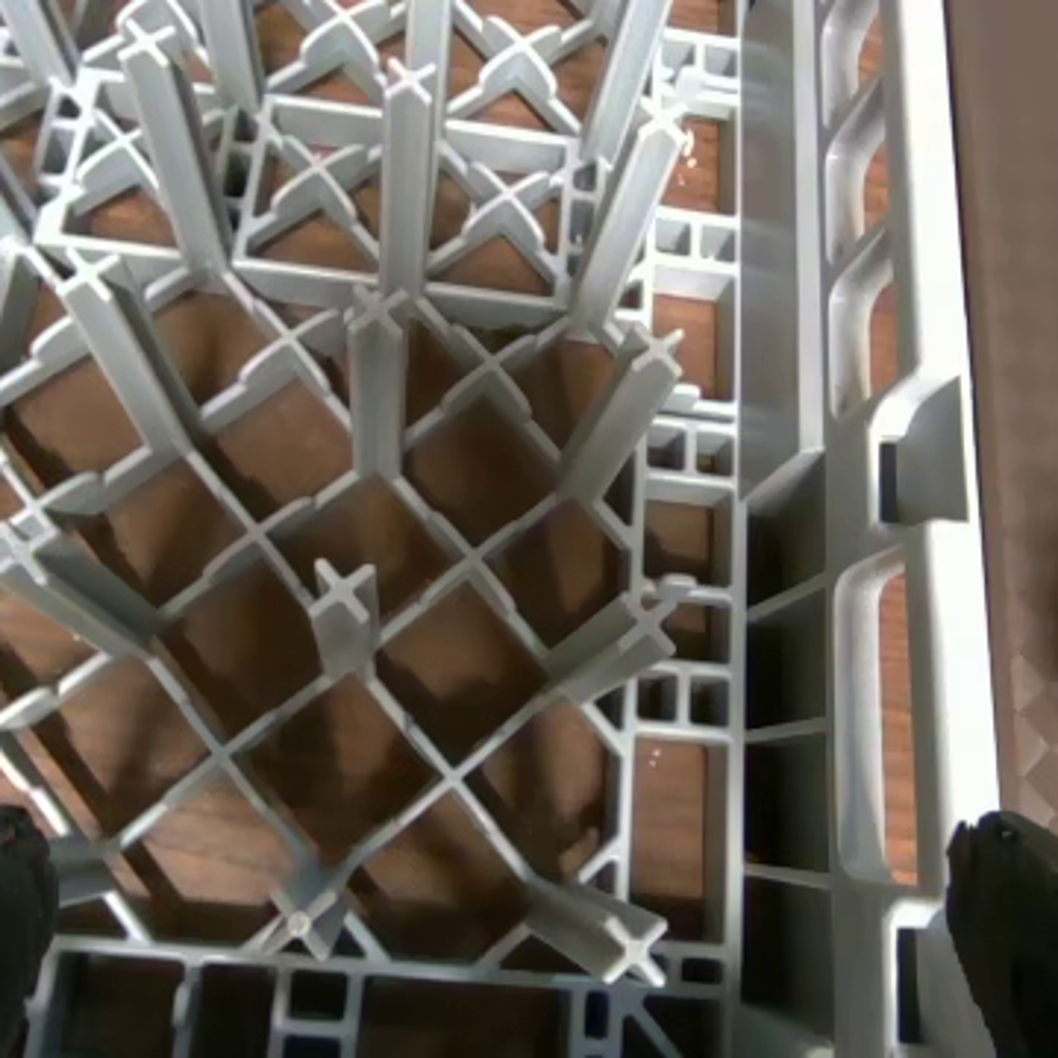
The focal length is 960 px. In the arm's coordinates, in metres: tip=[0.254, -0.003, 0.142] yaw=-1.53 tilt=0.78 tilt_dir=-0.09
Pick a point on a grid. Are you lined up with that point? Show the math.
Grid: at (398, 530)
Where the gripper would land, going straight down: (411, 850)
Offset right in the image ≈ -0.006 m
Offset up in the image ≈ 0.082 m
Image right, in the arm's axes = (cos(yaw), sin(yaw)) = (cos(-1.53), sin(-1.53)) = (0.041, -0.999)
Image up, in the arm's axes = (-sin(yaw), cos(yaw)) = (0.999, 0.041)
Move = offset right * image right + offset up * image up = -0.006 * (0.041, -0.999) + 0.082 * (0.999, 0.041) = (0.082, 0.009) m
Target = tip + move = (0.254, -0.003) + (0.082, 0.009) = (0.336, 0.006) m
Distance to move = sqrt(0.082^2 + 0.009^2) = 0.082 m
Lined up (within 0.02 m)? 0.082 >= 0.02, so no
